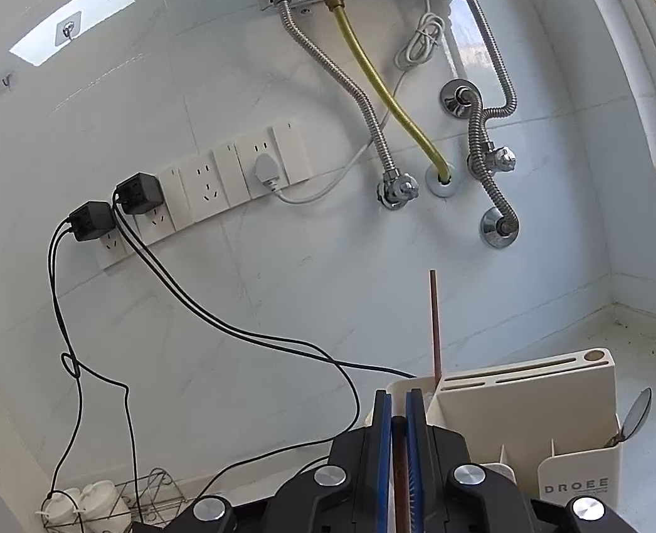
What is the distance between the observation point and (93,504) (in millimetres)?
457

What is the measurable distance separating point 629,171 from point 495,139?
225mm

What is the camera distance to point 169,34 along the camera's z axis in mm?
485

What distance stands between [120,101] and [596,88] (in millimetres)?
737

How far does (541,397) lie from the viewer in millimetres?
266

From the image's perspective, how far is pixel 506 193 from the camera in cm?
54.2

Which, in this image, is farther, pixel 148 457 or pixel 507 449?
pixel 148 457

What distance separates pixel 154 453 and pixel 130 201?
1.333ft

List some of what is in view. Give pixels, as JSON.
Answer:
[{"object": "pale tiled wall", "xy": [74, 19]}]

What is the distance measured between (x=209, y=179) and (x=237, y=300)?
17.2 centimetres

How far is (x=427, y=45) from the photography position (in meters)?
0.47

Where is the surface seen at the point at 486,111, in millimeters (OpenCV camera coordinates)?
(215, -226, 485)

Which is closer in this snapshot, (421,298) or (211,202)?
(211,202)

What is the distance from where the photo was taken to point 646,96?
0.39m

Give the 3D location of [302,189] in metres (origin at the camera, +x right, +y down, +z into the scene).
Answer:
(-0.036, -0.106, 0.522)

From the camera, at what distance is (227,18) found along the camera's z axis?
488 millimetres

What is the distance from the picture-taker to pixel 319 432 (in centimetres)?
56.6
